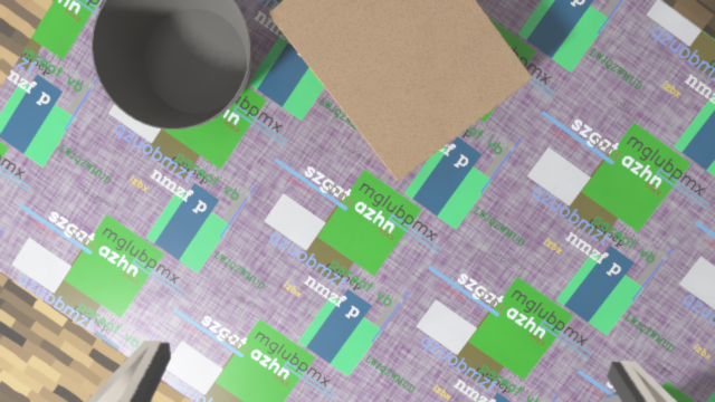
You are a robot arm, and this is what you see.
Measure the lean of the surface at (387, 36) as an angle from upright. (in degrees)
90°
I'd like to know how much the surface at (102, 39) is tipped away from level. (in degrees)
81°
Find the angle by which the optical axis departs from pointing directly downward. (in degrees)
6°
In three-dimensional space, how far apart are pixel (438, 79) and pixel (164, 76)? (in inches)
9 in
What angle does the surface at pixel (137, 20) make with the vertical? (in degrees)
18°
